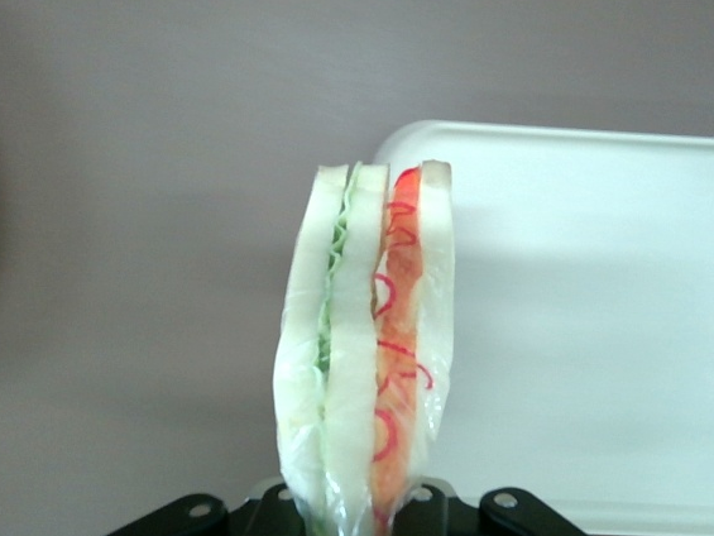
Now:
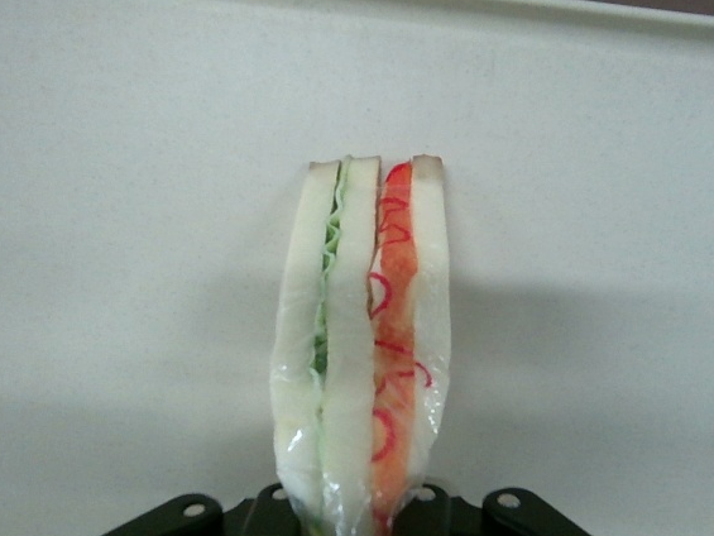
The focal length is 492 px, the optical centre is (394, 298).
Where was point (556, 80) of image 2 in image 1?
out of view
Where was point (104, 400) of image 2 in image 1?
[505, 385]
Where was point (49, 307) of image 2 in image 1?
[481, 331]
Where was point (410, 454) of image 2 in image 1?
moved
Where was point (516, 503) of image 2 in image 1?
on the gripper
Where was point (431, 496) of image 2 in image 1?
on the gripper
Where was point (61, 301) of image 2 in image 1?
[489, 327]
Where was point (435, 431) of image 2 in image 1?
moved
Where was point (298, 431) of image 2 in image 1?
moved
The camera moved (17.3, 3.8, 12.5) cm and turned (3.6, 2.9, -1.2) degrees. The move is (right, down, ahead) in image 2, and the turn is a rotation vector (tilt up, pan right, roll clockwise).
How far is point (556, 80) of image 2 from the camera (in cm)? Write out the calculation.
Match in image 1: out of view, so can't triangulate
Depth ≈ 18.1 cm
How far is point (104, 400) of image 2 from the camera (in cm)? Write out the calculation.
Match in image 1: (505, 385)
Lens distortion: small
Without the rotation = (505, 385) rotated by (-3.6, -2.9, 1.2) degrees = (478, 418)
Disparity in x = 478 - 104 = 374 px
Pixels from centre = 478 - 394 = 84 px
Depth = (focal length * move right - pixels from centre * move ahead) / disparity = (492 * 17.3 - 84 * 12.5) / 374 = (8511.6 - 1050) / 374 = 7461.6 / 374 = 20.0 cm
